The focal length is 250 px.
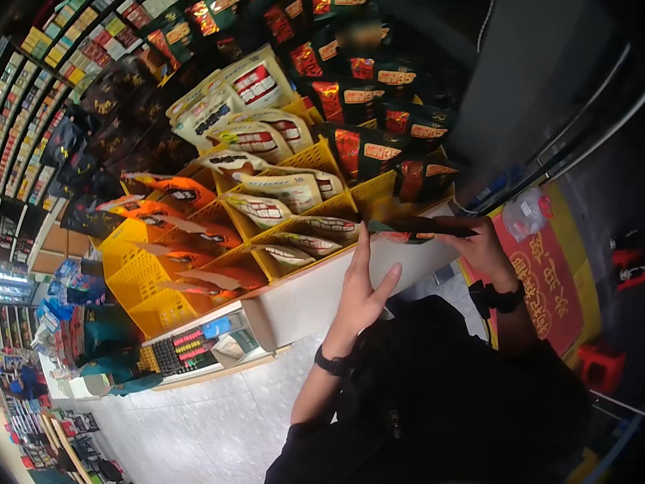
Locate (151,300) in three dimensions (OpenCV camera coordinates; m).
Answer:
(-0.519, 0.178, 0.611)

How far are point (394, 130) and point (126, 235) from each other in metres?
0.793

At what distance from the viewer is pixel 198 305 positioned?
26.39 inches

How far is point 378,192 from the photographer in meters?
0.637

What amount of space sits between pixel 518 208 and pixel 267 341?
155.3 centimetres

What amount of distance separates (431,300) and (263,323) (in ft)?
1.834

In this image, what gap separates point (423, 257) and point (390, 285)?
14.81 inches

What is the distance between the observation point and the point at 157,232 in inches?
20.67

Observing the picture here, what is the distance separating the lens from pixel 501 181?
2.442 feet

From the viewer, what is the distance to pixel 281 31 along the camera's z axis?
38.7 centimetres

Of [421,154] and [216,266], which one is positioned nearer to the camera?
[421,154]

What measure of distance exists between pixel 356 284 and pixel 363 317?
0.156ft

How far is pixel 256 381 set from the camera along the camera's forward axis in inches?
56.91

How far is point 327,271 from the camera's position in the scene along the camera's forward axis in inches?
26.01

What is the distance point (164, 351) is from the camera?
23.10 inches

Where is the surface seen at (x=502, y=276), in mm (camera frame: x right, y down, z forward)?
(275, 51, 303)

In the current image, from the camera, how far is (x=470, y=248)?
1.083 ft

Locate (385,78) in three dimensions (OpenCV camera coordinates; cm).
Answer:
(13.1, -32.6, 40.6)

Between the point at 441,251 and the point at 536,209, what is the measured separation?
104.8 centimetres
